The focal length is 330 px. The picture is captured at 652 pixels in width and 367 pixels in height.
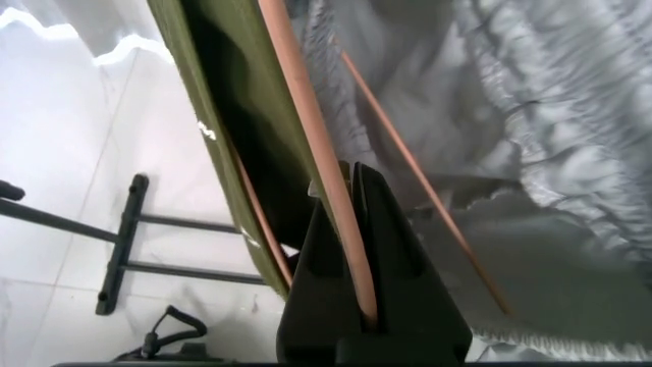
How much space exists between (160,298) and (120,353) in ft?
0.551

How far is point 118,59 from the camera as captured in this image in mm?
1098

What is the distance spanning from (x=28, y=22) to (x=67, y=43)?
106 millimetres

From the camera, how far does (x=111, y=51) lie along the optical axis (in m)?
1.081

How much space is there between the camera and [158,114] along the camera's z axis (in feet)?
3.539

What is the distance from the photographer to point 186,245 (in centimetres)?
98.2

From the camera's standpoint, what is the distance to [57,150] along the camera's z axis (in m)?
1.003

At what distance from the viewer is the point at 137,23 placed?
1.009 meters

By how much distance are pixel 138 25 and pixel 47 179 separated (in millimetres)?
545

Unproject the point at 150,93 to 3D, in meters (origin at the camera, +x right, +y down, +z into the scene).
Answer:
(-0.582, -0.300, 1.092)

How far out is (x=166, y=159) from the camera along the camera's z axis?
1.045 meters

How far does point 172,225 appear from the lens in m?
0.990

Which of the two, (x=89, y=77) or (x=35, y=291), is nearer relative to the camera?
(x=35, y=291)

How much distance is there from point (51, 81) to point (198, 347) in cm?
96.2

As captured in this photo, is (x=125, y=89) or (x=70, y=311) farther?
(x=125, y=89)

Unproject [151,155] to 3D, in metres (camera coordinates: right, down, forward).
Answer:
(-0.552, -0.088, 1.042)

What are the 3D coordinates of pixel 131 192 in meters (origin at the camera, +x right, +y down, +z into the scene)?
(-0.574, 0.027, 0.974)

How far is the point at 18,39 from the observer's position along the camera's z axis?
1.060m

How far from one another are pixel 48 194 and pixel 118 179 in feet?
0.646

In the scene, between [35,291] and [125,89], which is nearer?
[35,291]

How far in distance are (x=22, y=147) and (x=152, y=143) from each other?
1.225 ft
